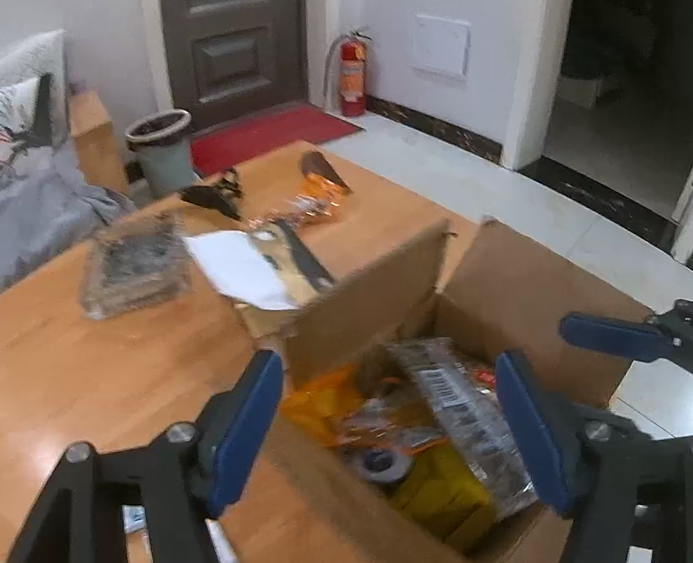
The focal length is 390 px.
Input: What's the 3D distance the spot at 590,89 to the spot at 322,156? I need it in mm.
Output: about 2730mm
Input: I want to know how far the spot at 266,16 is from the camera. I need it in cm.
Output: about 174.9cm
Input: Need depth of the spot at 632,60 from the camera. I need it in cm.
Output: about 186.3cm
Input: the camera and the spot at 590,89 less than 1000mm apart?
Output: no
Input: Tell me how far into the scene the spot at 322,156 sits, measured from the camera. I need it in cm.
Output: about 70.6cm
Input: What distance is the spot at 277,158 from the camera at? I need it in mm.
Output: about 711mm
